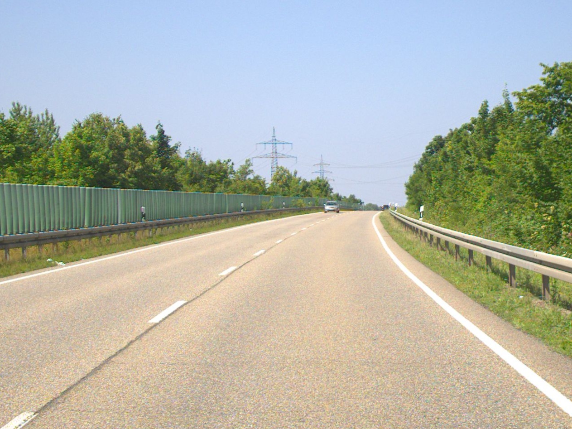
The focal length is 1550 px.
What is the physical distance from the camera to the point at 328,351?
597 inches

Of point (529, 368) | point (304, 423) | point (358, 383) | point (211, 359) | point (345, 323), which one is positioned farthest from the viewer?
point (345, 323)

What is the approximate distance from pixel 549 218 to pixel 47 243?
18580mm

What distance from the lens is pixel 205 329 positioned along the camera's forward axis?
17578 millimetres

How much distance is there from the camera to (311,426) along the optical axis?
10.3 metres

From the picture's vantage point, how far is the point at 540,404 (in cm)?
1131

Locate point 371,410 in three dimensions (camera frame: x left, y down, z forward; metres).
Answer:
(-0.60, 1.38, 10.98)

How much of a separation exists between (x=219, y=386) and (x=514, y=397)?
2.35m

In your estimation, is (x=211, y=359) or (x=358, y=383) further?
(x=211, y=359)

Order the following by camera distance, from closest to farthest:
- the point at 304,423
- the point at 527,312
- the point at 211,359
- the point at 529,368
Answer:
the point at 304,423 → the point at 529,368 → the point at 211,359 → the point at 527,312

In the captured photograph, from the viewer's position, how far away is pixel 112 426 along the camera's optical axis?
33.7 ft

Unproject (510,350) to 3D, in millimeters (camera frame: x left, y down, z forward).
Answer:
(-2194, 1325, 15153)

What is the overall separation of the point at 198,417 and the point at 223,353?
445 centimetres

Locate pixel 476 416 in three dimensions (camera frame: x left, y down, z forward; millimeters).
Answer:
(-1318, 1383, 10700)

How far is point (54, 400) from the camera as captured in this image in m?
11.5

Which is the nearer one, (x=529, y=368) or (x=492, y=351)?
(x=529, y=368)

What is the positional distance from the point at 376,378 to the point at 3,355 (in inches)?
156

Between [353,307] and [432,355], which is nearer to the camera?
[432,355]

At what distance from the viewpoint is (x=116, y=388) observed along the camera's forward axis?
479 inches

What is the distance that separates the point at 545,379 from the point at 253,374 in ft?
8.06

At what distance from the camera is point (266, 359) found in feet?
47.7

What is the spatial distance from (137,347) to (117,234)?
35396 millimetres

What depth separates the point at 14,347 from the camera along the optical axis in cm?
1557
